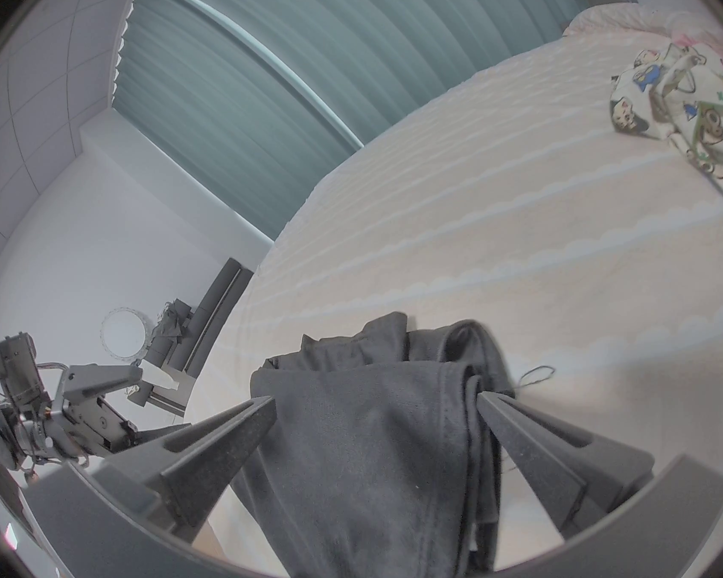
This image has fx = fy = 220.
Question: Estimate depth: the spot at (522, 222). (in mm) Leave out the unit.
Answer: 161

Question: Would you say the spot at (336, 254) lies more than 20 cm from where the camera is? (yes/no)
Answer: yes

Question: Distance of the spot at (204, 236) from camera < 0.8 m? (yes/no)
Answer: no

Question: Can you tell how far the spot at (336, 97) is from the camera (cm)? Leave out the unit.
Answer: 109.8

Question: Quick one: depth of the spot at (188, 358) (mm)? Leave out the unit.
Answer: 1612

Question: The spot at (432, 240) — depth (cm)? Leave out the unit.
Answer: 23.5

